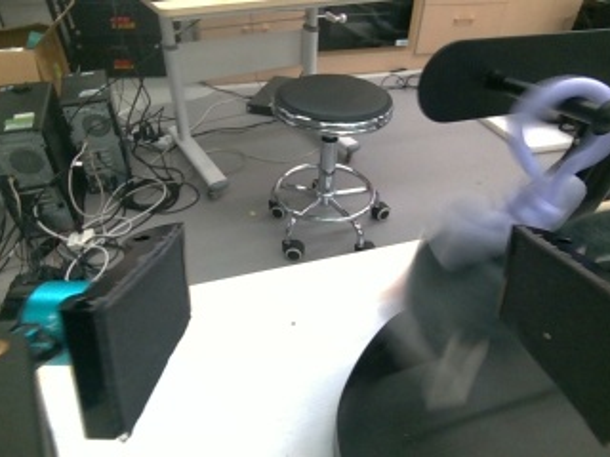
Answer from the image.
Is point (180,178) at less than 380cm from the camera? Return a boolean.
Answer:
True
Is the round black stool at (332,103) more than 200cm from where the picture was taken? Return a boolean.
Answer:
False
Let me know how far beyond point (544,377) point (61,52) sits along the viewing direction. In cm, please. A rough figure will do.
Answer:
The depth of point (61,52) minus the depth of point (544,377) comes out to 189cm.
